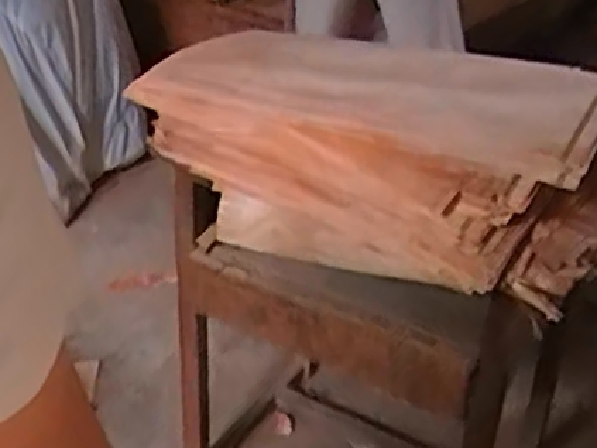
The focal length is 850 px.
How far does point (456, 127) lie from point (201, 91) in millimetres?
370

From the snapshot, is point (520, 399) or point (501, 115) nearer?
point (501, 115)

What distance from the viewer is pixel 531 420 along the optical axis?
1.62 m

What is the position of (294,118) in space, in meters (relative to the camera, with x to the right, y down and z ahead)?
(-0.006, -0.145, 1.174)

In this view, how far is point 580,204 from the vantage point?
3.464ft

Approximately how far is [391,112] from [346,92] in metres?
0.09

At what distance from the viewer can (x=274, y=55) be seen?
1.27 metres

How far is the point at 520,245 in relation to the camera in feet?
3.38

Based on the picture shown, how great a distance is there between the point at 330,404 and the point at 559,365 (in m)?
0.47

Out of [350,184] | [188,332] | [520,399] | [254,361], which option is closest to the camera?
[350,184]

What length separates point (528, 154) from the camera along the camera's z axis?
103.9cm

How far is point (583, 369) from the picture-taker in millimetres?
1542

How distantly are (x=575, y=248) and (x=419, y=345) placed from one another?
0.26 meters

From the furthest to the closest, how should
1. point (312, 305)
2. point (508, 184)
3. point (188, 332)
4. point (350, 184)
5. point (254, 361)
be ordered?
point (254, 361)
point (188, 332)
point (312, 305)
point (350, 184)
point (508, 184)

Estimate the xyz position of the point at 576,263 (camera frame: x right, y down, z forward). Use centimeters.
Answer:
(33.3, 4.7, 101.3)

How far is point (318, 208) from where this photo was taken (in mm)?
1112

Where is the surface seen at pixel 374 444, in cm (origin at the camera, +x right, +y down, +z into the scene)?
(15.4, 44.4, 170.5)

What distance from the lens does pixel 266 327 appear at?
1.28 m

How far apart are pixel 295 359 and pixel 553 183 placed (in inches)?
38.06

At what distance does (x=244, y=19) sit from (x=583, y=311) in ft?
5.55

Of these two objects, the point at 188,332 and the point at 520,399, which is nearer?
the point at 188,332

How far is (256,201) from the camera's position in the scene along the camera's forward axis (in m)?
1.16
